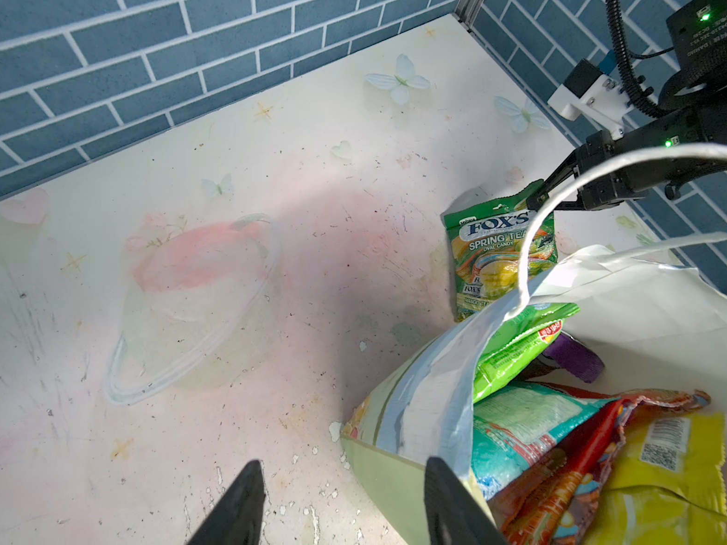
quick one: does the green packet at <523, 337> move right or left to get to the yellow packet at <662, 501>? right
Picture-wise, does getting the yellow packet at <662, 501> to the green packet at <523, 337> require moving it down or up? up
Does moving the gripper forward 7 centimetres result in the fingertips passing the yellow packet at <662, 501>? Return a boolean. true
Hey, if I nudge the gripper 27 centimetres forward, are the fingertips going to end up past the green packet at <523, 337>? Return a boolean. true
